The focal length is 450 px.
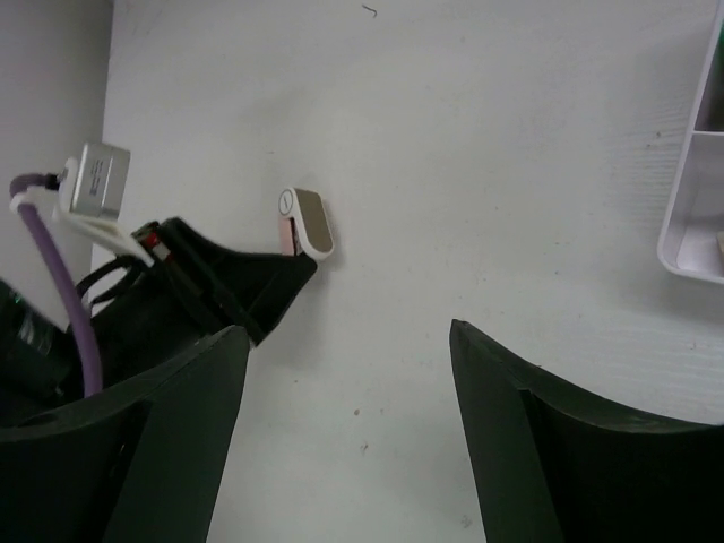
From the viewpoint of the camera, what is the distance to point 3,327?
18.9cm

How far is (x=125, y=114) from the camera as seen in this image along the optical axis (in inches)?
24.58

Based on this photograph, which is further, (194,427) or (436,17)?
(436,17)

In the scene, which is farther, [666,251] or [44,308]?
[44,308]

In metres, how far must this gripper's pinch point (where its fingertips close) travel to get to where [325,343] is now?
0.231

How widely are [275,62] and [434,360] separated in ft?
1.048

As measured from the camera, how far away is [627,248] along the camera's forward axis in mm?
244

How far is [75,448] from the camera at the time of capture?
0.203 feet

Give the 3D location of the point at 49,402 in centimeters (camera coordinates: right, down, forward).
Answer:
(-15.4, 6.2, 21.6)

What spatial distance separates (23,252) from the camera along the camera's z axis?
0.647 m

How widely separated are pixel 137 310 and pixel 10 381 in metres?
0.074

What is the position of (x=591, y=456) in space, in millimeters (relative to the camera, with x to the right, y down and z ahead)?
(30, 24, 58)

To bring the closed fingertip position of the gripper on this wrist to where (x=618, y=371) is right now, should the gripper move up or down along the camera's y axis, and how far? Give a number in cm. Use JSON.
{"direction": "down", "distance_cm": 3.4}

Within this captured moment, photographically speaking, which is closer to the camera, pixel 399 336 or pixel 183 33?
pixel 399 336

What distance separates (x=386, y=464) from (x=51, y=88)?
2.394 feet

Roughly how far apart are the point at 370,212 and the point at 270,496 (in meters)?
0.273

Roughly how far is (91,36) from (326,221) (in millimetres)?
630

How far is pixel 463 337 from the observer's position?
133 millimetres

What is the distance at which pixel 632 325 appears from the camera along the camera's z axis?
9.47 inches

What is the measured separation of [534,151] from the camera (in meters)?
0.276

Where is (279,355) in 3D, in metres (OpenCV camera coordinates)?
(-0.077, 0.074, 0.409)

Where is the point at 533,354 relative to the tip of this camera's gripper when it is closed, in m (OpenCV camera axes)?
(0.108, 0.030, 0.123)

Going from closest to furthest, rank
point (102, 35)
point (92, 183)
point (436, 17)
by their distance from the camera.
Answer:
point (92, 183) → point (436, 17) → point (102, 35)

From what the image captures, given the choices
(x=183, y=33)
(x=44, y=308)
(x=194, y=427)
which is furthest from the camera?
(x=44, y=308)

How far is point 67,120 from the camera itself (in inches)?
27.03

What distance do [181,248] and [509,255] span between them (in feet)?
0.663

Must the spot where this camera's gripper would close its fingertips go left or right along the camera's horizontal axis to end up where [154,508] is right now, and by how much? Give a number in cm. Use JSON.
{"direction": "left", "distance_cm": 3.5}
